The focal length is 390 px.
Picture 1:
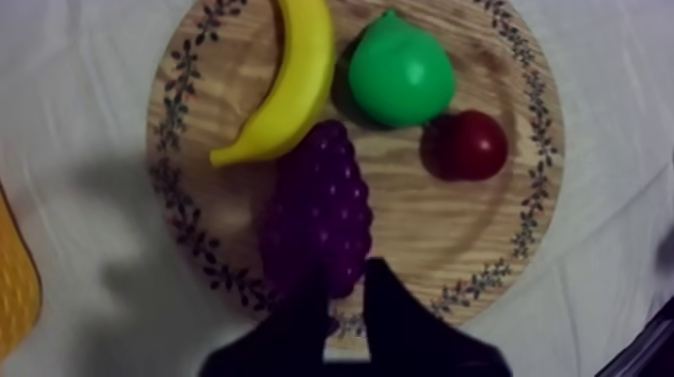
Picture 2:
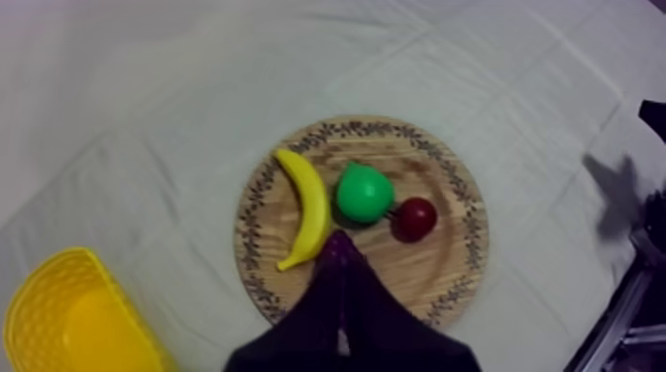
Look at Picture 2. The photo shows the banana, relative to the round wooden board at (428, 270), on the left.
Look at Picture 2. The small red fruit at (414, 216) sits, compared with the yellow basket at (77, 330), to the right in the photo.
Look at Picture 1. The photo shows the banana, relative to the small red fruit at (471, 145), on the left.
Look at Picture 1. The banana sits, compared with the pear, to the left in the photo.
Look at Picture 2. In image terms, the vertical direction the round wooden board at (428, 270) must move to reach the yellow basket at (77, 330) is down.
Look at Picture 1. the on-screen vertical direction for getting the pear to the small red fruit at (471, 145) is down
